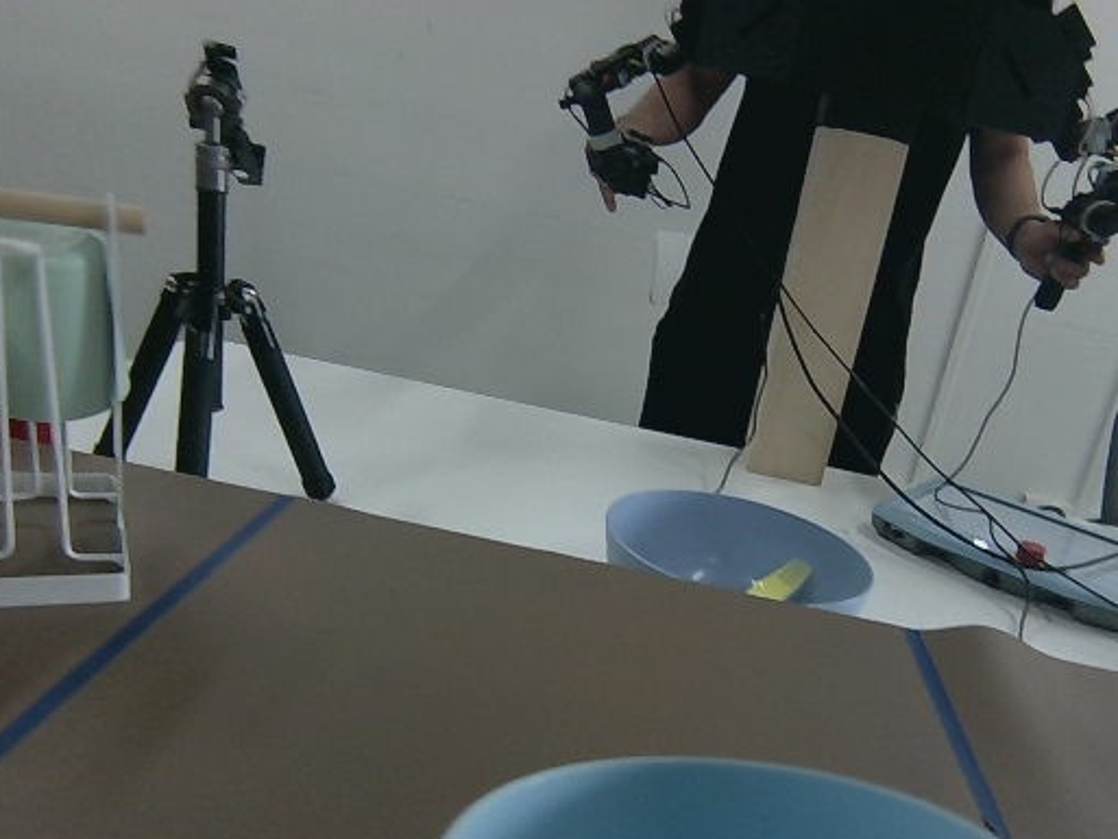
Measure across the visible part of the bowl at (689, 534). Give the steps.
True span ≈ 19.5 cm
Edge pixels: (606, 516), (870, 572)
Apparent span = sqrt((870 - 606)^2 + (572 - 516)^2) = 270 px
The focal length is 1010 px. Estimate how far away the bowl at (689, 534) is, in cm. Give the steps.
Distance from the camera = focal length * true span / apparent span = 1010 * 19.5 / 270 = 72.9 cm
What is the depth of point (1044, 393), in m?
2.467
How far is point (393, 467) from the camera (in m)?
1.007
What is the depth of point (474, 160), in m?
2.313
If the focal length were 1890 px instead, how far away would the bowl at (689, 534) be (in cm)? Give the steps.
Distance from the camera = focal length * true span / apparent span = 1890 * 19.5 / 270 = 136.5 cm
